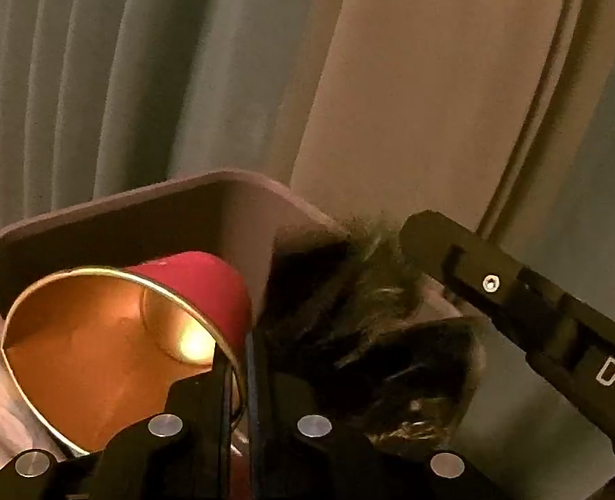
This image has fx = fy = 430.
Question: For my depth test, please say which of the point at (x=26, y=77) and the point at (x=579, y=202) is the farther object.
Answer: the point at (x=26, y=77)

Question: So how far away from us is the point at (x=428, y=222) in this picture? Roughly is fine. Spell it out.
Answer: six inches

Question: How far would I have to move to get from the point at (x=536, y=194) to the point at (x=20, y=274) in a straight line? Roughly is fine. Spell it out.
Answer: seventeen inches

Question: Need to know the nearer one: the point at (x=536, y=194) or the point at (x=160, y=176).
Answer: the point at (x=536, y=194)

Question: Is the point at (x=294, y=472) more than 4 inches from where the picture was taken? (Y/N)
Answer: N

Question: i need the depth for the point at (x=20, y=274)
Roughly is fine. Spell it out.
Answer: eight inches

